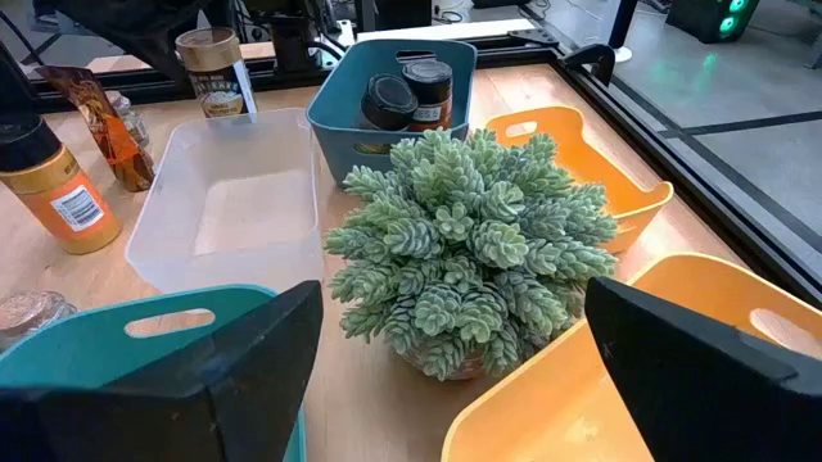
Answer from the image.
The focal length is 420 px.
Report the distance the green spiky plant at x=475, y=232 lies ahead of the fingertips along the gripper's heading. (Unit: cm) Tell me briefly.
About 7.9 cm.

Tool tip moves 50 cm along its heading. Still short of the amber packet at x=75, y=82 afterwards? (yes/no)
No

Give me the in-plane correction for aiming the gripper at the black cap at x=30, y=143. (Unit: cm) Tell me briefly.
28.2 cm left and 1.1 cm up.

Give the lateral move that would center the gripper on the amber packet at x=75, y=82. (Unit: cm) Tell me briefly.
Roughly 30.5 cm left.

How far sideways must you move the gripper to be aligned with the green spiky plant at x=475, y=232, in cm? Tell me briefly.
Maybe 1.9 cm right.

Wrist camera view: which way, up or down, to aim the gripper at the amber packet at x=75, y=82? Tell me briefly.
Looks like up.

